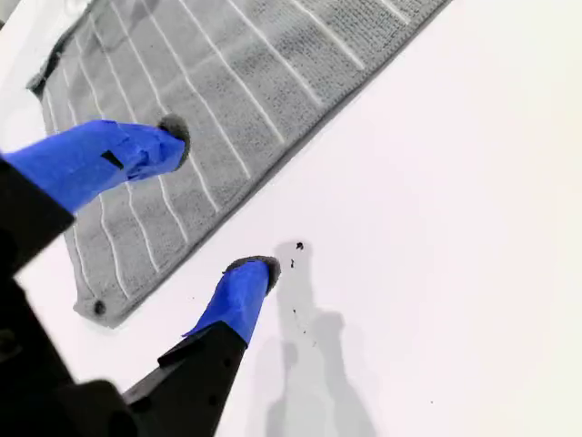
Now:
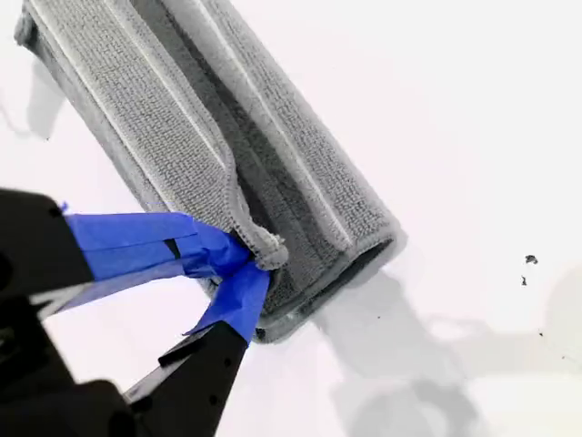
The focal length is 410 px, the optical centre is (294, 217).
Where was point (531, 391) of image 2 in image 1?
[281, 391]
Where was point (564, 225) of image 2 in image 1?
[331, 237]
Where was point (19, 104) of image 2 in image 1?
[17, 127]
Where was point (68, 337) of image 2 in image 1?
out of view
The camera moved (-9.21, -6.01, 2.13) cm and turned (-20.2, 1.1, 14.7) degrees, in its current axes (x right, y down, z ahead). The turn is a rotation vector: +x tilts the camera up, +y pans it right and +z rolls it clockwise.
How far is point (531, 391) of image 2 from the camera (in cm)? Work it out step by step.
In image 1: (281, 391)
Lens distortion: small
Without the rotation = (281, 391) rotated by (20.2, -1.1, -14.7) degrees = (298, 237)
Parallax in x = 298 − 531 = -233 px
Pixels from centre = 298 − 294 = 4 px
Depth = (focal length × move right − pixels from centre × move ahead) ÷ parallax = (410 × (-9.21) − 4 × 2.13) ÷ (-233) = (-3776.1 − 8.52) ÷ (-233) = -3784.62 ÷ (-233) = 16.2 cm
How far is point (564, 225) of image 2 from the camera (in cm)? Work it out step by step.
In image 1: (331, 237)
Lens distortion: small
Without the rotation = (331, 237) rotated by (20.2, -1.1, -14.7) degrees = (310, 80)
Parallax in x = 310 − 564 = -254 px
Pixels from centre = 310 − 294 = 16 px
Depth = (focal length × move right − pixels from centre × move ahead) ÷ parallax = (410 × (-9.21) − 16 × 2.13) ÷ (-254) = (-3776.1 − 34.08) ÷ (-254) = -3810.18 ÷ (-254) = 15.0 cm
